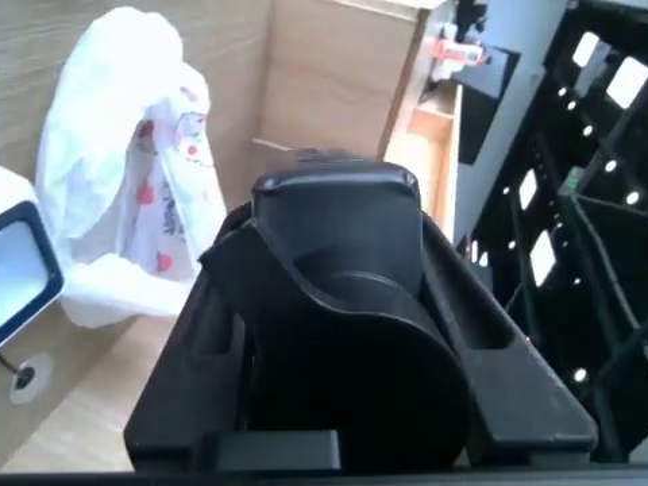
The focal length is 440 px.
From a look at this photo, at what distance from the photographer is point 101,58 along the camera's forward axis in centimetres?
34.8

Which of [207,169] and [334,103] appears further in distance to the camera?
[334,103]

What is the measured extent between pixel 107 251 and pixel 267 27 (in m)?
0.489

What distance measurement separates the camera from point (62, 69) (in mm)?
362

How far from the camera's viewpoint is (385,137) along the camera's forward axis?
0.824 meters

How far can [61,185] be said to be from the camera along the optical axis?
1.110ft

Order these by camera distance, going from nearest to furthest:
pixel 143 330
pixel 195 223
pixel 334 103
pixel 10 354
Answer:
1. pixel 10 354
2. pixel 195 223
3. pixel 143 330
4. pixel 334 103

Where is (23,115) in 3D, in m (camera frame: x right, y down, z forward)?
(-0.247, -0.105, 0.341)

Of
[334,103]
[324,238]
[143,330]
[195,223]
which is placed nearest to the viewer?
[324,238]

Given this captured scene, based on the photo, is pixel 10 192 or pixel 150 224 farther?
pixel 150 224

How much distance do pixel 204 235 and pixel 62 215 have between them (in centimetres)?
20.2

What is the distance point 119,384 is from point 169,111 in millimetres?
349

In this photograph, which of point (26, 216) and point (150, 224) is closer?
point (26, 216)

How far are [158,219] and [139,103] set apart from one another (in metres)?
0.213

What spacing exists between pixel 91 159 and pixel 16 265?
0.098m

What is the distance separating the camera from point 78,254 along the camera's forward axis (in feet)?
1.484

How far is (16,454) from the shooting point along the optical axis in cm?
45.5

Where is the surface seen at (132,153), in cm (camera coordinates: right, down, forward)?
(-22.3, -10.5, 49.7)

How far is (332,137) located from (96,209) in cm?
55.9

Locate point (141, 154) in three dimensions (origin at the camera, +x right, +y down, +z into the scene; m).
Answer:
(-0.216, -0.105, 0.505)

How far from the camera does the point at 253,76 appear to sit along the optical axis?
0.762 m

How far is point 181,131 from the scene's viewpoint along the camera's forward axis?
0.515 m

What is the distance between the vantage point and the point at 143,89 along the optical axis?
36.3cm
